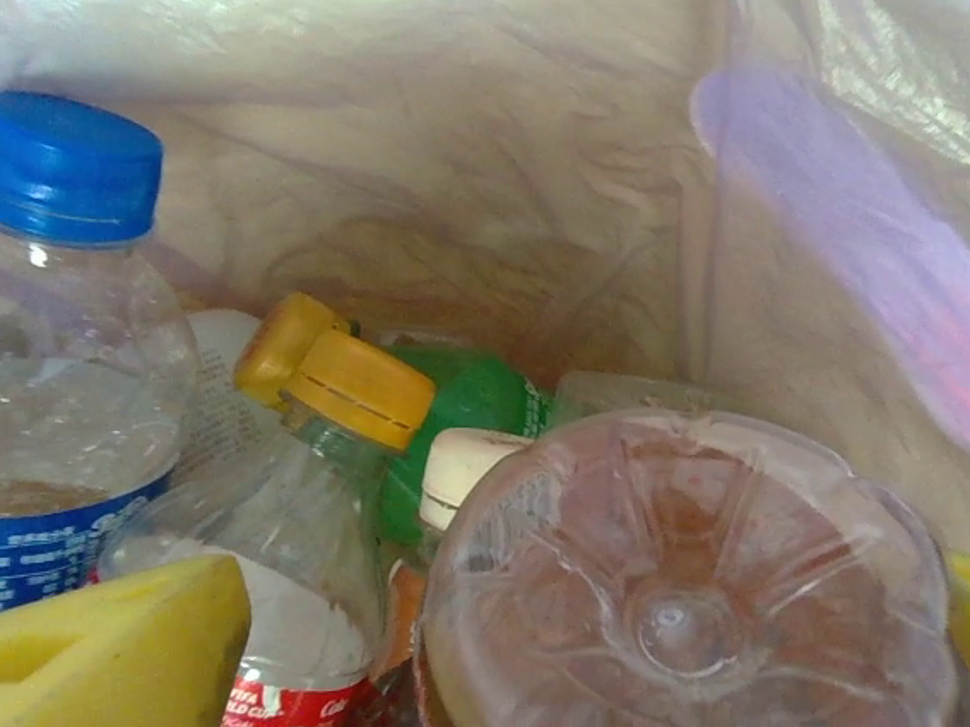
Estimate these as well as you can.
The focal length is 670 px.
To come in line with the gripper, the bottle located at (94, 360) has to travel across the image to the right.
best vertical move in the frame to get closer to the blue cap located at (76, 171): up
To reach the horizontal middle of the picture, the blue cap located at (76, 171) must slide right.
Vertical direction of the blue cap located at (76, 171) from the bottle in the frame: up
